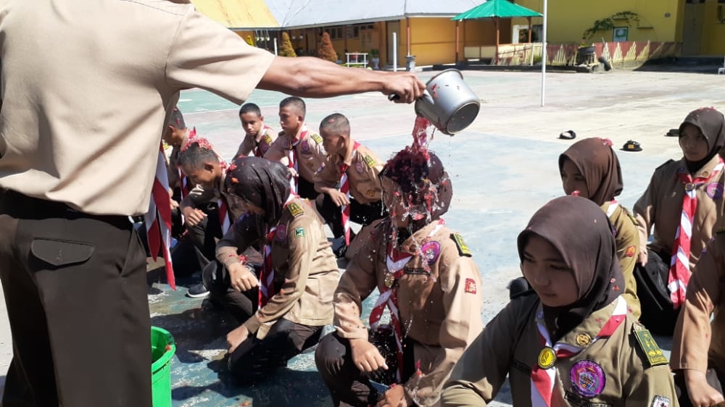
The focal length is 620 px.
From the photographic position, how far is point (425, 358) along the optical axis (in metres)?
2.75

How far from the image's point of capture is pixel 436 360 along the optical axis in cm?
263

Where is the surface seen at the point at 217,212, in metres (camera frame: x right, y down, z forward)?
(-1.19, 0.07, 5.07)

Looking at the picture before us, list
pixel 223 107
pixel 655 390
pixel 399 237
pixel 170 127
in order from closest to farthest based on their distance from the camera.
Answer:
pixel 655 390 → pixel 399 237 → pixel 170 127 → pixel 223 107

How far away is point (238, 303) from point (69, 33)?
235cm

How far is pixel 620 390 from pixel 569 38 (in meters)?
32.0

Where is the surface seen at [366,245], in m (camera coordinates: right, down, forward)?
(0.02, 0.21, 3.04)

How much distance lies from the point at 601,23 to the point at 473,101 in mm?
29829

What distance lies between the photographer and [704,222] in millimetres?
3727

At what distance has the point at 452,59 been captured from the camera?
110 feet

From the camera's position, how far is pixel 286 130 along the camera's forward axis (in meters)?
6.09

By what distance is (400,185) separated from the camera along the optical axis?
2.75 meters

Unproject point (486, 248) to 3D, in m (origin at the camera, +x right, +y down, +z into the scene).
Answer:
(1.06, 0.38, 5.29)

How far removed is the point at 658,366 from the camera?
6.07ft

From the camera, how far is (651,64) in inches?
1073

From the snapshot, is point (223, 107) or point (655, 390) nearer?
point (655, 390)

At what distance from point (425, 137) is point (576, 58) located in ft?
84.0

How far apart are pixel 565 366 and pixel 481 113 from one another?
12.3m

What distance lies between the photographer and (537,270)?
193 cm

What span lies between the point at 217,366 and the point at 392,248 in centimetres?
153

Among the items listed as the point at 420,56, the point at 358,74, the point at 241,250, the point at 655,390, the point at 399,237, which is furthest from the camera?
the point at 420,56

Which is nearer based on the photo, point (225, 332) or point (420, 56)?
point (225, 332)

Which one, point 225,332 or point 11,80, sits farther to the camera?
point 225,332
